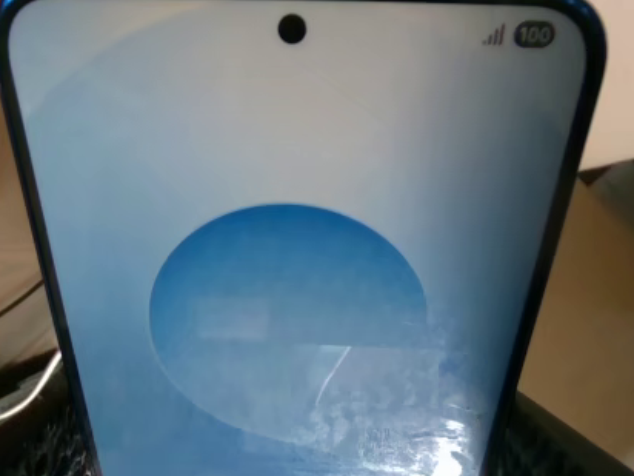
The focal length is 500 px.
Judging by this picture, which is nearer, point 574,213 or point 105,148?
point 105,148

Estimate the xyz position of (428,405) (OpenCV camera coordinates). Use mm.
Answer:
(19, 28, 85)

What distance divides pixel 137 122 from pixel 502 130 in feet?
0.158

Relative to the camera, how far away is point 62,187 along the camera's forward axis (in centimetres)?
6.9

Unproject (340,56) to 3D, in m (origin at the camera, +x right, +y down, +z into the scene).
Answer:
(0.003, -0.023, 0.063)

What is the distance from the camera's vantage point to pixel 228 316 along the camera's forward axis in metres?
0.078

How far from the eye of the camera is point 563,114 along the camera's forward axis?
6.5 centimetres

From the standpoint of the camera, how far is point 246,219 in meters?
0.072

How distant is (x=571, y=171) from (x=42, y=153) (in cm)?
7.2

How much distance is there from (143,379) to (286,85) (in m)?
0.054

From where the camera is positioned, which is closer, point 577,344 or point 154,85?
point 154,85

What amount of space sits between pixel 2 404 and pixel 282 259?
0.629m

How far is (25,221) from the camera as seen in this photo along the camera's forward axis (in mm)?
336

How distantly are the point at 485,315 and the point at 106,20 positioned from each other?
0.067 metres

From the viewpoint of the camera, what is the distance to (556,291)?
0.916 metres

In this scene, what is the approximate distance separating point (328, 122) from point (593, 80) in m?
0.034

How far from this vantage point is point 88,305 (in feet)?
0.254

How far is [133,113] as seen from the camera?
0.065m

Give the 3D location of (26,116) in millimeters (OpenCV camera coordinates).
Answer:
(-39, -16, 65)

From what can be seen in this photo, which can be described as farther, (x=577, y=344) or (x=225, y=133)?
(x=577, y=344)

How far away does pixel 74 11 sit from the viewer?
60 millimetres
